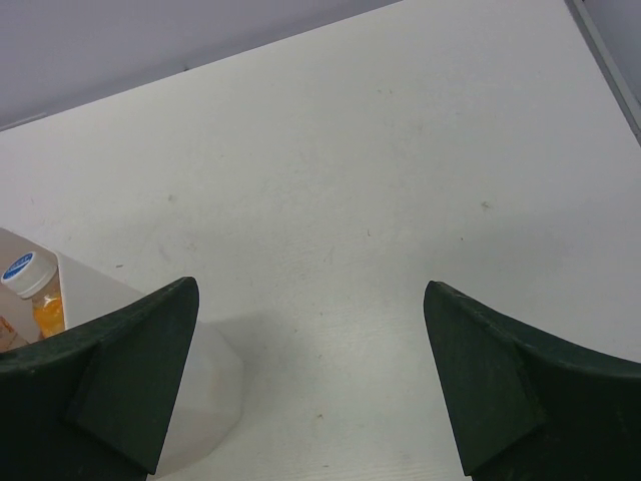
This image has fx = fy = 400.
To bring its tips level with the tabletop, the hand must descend 0.322 m.
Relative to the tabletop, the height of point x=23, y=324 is 0.208 m.
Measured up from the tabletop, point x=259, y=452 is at 0.000 m.
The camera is 0.462 m above the tabletop.
